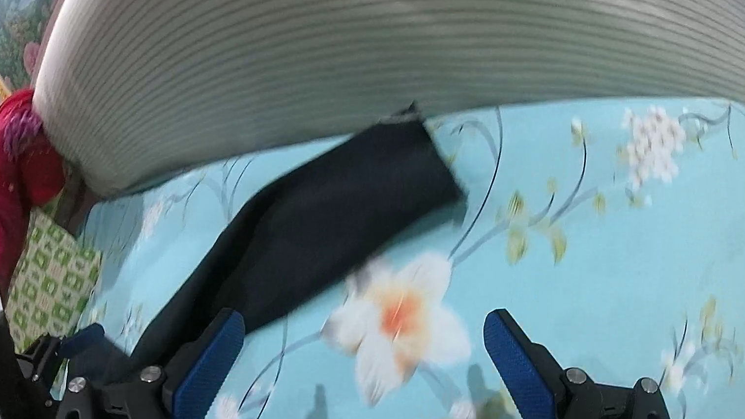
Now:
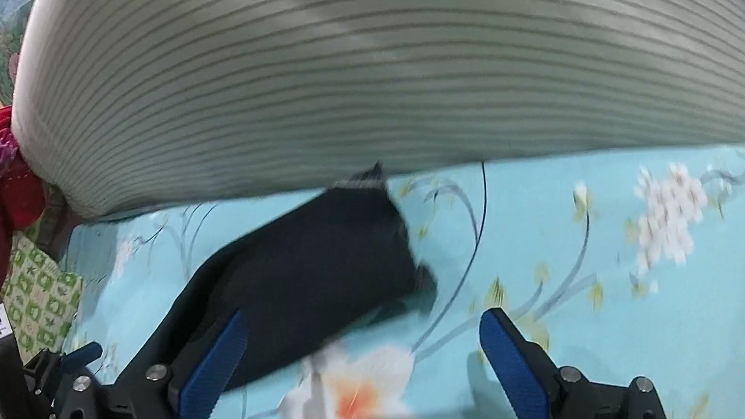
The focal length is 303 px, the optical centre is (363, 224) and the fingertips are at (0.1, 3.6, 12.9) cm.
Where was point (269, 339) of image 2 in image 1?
[310, 268]
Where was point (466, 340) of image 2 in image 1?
[495, 244]
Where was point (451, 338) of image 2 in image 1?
[483, 242]
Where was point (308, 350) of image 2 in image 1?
[350, 270]
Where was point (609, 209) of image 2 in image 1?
[601, 138]
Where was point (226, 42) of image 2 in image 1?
[287, 5]
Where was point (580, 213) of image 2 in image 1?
[577, 141]
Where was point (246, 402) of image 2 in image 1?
[287, 331]
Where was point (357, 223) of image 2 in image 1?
[395, 153]
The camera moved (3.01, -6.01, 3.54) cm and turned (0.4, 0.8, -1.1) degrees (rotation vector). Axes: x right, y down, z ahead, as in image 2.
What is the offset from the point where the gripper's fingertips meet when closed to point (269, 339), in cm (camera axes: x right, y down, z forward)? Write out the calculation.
In image 1: (310, 268)
Lens distortion: too large to triangulate
Depth ~ 22.4 cm
Right of the camera ~ -7.6 cm
Down from the camera ~ 9.3 cm
From the fingertips = (right, down, depth) - fingertips = (-7.6, 9.3, 22.4) - (0.1, 3.6, 12.9) = (-7.7, 5.7, 9.5) cm
Between the fingers? no
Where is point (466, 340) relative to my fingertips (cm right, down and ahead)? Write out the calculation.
In image 1: (495, 244)
Lens distortion: too large to triangulate
Depth ~ 18.7 cm
Right of the camera ~ 7.0 cm
Down from the camera ~ 7.9 cm
From the fingertips = (right, down, depth) - fingertips = (7.0, 7.9, 18.7) - (0.1, 3.6, 12.9) = (6.9, 4.3, 5.8) cm
Between the fingers? no
